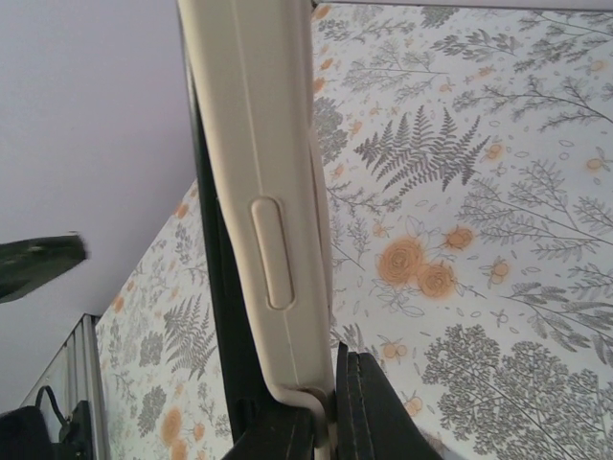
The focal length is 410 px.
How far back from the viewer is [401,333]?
32.9 centimetres

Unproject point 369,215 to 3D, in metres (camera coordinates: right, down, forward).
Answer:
(0.063, -0.015, 0.411)

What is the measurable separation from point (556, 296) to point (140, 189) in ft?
2.266

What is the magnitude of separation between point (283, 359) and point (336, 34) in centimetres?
63.0

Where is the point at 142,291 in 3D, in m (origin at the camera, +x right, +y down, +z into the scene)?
(-0.273, 0.103, 0.694)

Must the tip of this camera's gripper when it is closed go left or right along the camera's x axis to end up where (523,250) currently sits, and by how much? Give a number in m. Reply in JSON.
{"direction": "right", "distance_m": 0.151}

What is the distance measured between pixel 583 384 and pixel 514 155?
7.01 inches

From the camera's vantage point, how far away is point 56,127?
65.7 cm

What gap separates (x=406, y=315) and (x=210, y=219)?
0.295m

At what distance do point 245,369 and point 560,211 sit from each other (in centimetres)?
28.5

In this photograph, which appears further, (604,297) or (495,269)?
(495,269)

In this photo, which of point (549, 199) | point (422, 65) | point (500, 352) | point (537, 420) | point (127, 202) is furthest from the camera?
point (127, 202)

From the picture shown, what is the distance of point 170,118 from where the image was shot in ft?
2.385

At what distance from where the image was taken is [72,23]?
0.608 meters

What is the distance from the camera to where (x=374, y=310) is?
35.8 centimetres

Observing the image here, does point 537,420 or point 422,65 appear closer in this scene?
point 537,420

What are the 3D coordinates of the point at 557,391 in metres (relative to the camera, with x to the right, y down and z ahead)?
(0.152, 0.097, 0.239)

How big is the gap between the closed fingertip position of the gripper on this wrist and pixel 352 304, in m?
0.287

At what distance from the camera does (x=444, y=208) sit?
351mm

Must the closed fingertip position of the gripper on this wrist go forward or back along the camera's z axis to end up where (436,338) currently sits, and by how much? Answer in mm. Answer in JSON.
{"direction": "forward", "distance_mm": 212}

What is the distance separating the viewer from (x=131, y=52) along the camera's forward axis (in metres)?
0.656

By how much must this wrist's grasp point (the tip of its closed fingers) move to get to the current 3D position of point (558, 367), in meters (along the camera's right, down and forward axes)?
(0.150, 0.050, 0.149)

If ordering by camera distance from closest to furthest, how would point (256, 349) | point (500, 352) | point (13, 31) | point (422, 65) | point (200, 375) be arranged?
point (256, 349) < point (500, 352) < point (422, 65) < point (200, 375) < point (13, 31)

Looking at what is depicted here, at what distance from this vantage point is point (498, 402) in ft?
0.851

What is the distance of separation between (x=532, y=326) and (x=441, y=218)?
0.118 metres

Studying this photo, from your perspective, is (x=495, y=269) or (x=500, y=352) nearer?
(x=500, y=352)

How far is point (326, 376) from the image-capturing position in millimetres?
70
